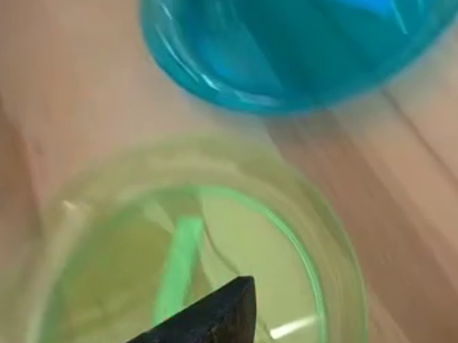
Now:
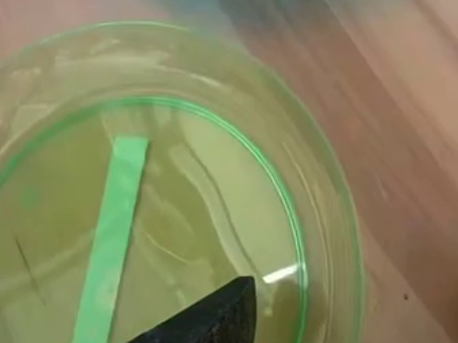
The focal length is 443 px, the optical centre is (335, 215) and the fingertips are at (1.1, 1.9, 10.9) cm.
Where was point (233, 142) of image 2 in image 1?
[268, 222]
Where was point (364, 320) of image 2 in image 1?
out of view
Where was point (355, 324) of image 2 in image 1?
out of view
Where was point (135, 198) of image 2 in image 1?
[191, 258]
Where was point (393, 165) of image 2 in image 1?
[390, 242]
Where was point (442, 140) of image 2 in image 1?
[426, 225]
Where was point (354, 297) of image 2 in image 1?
[360, 341]
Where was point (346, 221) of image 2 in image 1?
[354, 280]
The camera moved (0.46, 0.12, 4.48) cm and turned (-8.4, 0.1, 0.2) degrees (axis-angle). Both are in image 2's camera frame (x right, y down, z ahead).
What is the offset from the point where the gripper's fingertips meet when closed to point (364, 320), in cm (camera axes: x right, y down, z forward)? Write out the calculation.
Match in image 1: out of view, so can't triangulate
Estimated depth: about 11.4 cm
Right of the camera = (x - centre x) * depth / focal length = (364 - 335) * 11.4 / 443 = 0.7 cm
Down from the camera = (y - centre y) * depth / focal length = (320 - 215) * 11.4 / 443 = 2.7 cm
From the fingertips = (right, down, depth) - fingertips = (0.7, 2.7, 11.4) - (1.1, 1.9, 10.9) = (-0.4, 0.8, 0.5) cm
If I closed now, would that point be between the fingertips? yes
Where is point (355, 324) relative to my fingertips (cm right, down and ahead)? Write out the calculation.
Match in image 1: out of view, so can't triangulate
Estimated depth: about 11.4 cm
Right of the camera = (x - centre x) * depth / focal length = (355 - 335) * 11.4 / 443 = 0.5 cm
Down from the camera = (y - centre y) * depth / focal length = (324 - 215) * 11.4 / 443 = 2.8 cm
From the fingertips = (right, down, depth) - fingertips = (0.5, 2.8, 11.4) - (1.1, 1.9, 10.9) = (-0.6, 0.9, 0.5) cm
If I closed now, would that point be between the fingertips? maybe
